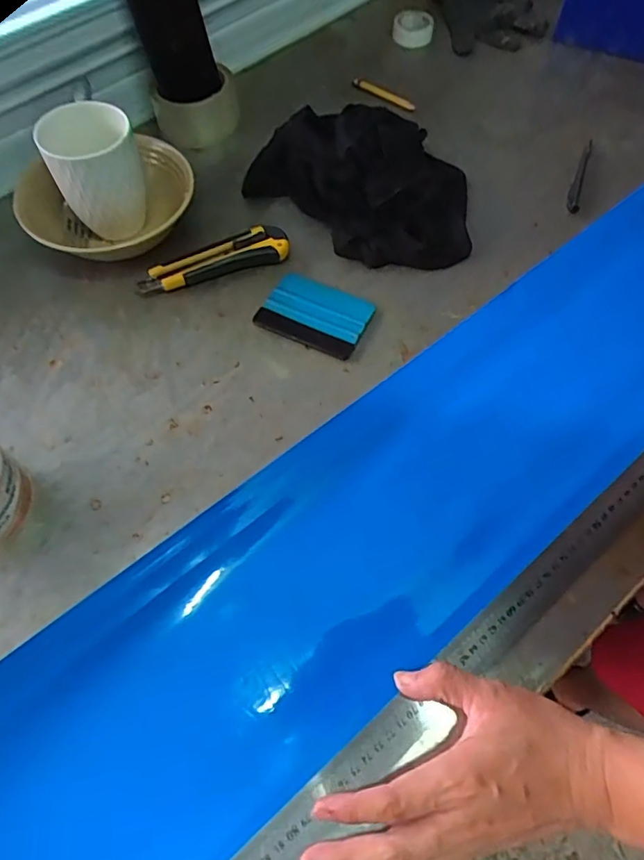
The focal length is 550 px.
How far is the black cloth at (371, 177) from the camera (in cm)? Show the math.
Edges: (276, 128), (471, 251)
Real span parallel to the image plane: about 24.4 cm
Apparent span = sqrt((471 - 276)^2 + (251 - 128)^2) = 231 px
Distance from the camera = focal length * real span / apparent span = 550 * 24.4 / 231 = 58.1 cm
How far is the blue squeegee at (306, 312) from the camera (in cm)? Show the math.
Edges: (268, 296), (363, 334)
Real span parallel to the image plane: about 9.7 cm
Apparent span = sqrt((363 - 268)^2 + (334 - 296)^2) = 102 px
Distance from the camera = focal length * real span / apparent span = 550 * 9.7 / 102 = 52.3 cm
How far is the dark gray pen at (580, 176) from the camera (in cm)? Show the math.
Edges: (588, 140), (572, 215)
Real span parallel to the image plane: about 8.6 cm
Apparent span = sqrt((588 - 572)^2 + (215 - 140)^2) = 77 px
Distance from the camera = focal length * real span / apparent span = 550 * 8.6 / 77 = 61.4 cm
